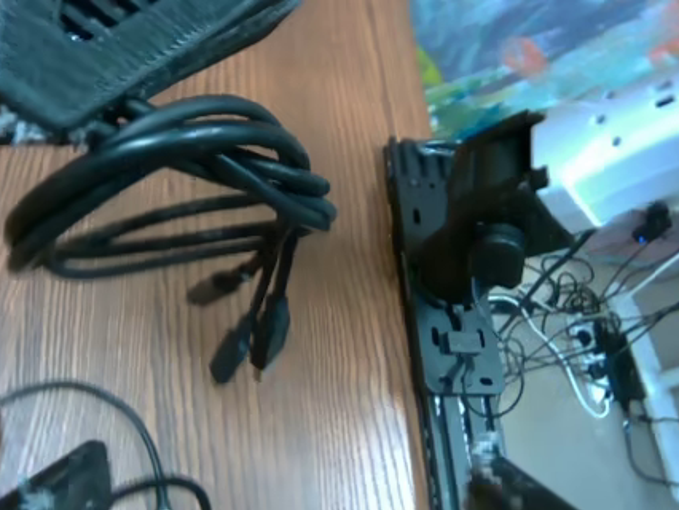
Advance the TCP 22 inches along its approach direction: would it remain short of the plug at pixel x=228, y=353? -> no
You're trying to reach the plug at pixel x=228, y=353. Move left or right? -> left
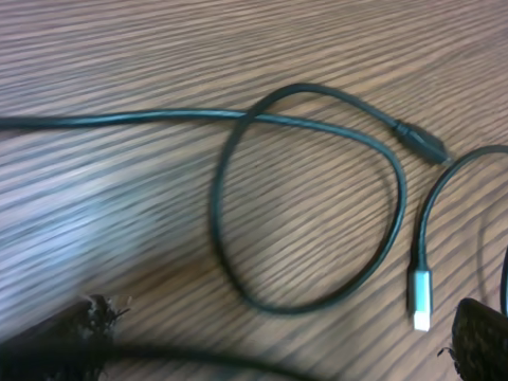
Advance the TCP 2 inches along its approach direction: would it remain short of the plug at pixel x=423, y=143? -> yes
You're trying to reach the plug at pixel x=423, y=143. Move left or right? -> right
